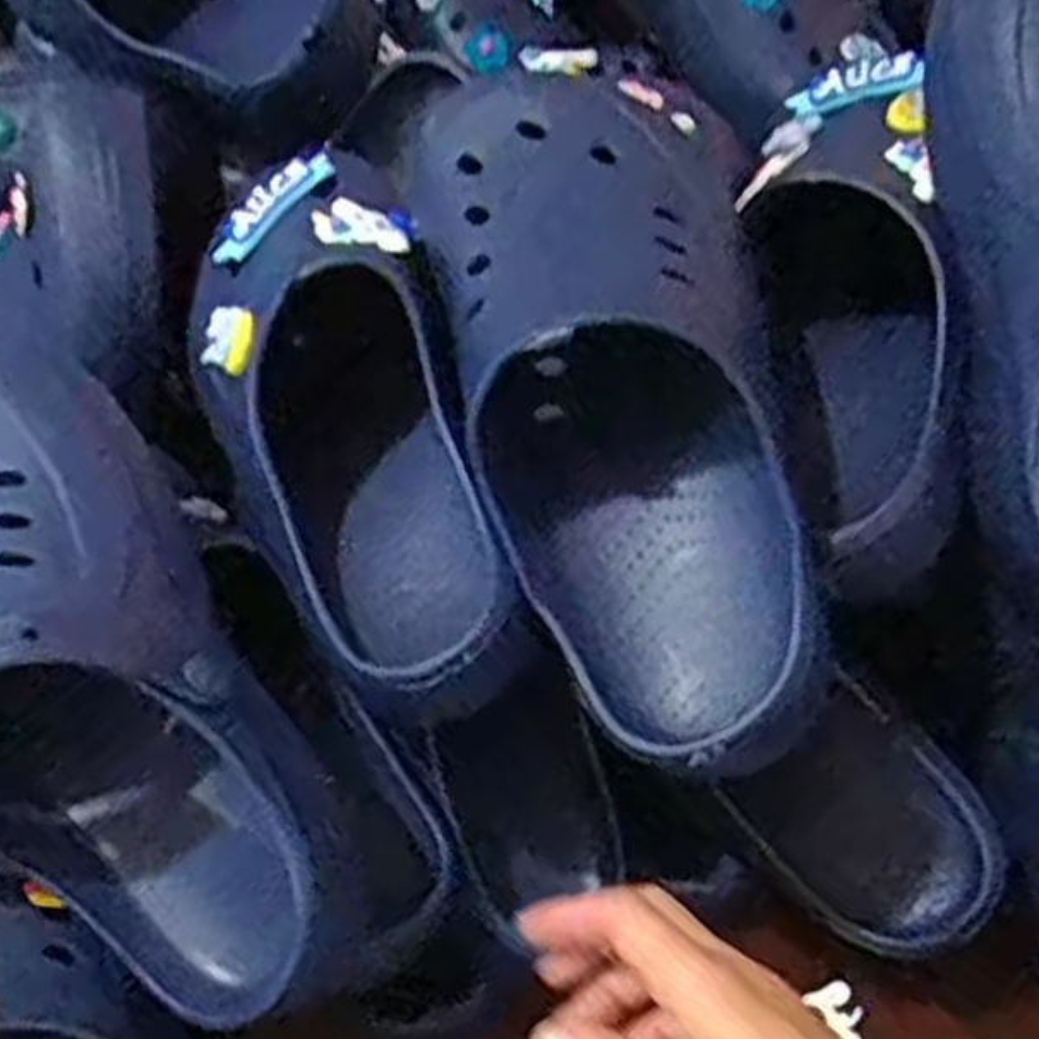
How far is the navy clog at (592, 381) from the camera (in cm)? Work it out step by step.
Endpoints: (538, 72), (719, 779)
Actual size: about 26.9 cm
Size in pixels = sqrt((719 - 538)^2 + (779 - 72)^2) = 730 px
Focal length: about 1300 px
Distance = focal length * actual size / size in pixels = 1300 * 26.9 / 730 = 47.9 cm
